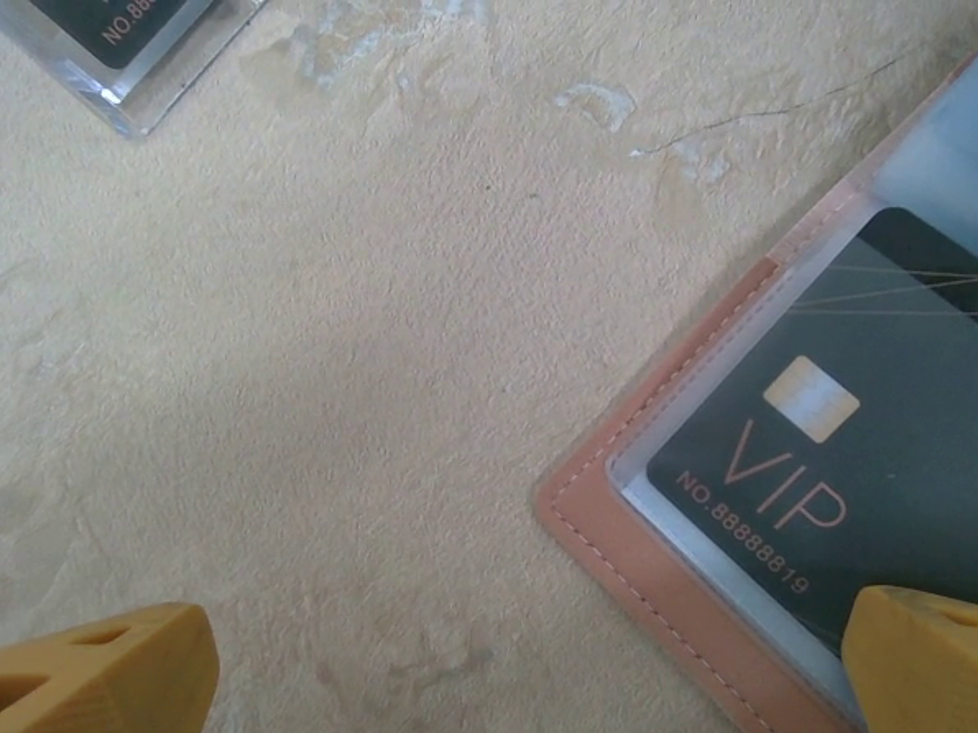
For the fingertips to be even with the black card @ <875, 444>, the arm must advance 1.2 cm.
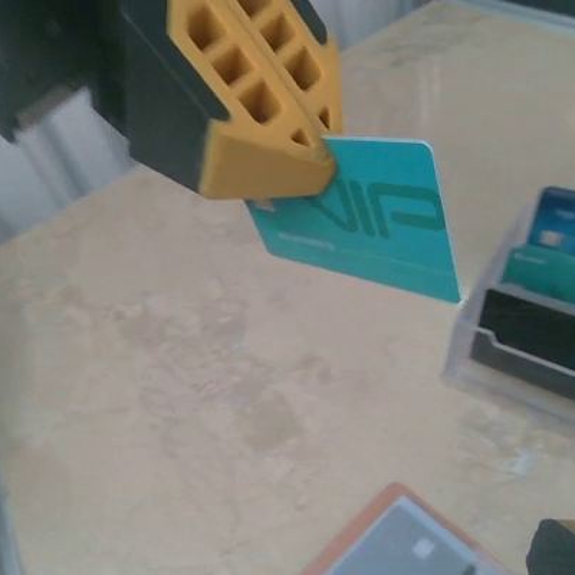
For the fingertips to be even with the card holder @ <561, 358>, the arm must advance 23.0 cm.
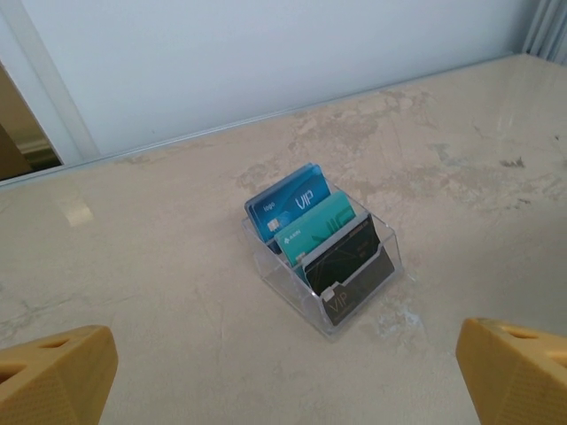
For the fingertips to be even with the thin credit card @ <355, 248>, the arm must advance 19.6 cm.
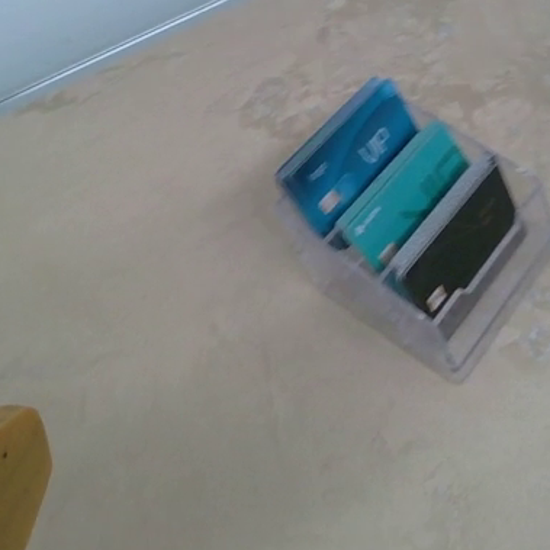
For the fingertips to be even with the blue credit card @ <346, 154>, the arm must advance 21.8 cm.
